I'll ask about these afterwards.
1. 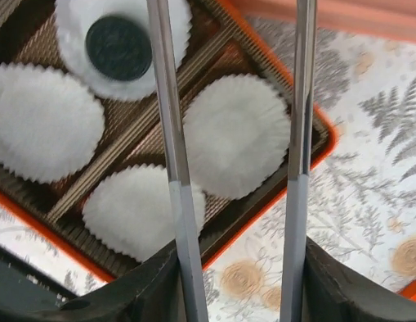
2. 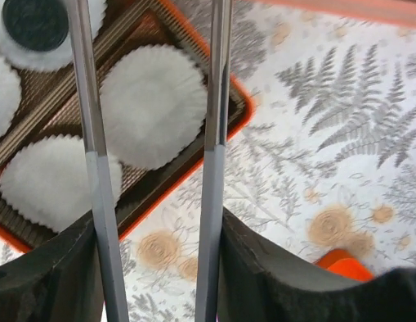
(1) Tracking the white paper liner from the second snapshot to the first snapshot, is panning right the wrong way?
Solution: no
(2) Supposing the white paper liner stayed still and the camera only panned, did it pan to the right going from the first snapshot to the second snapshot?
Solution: yes
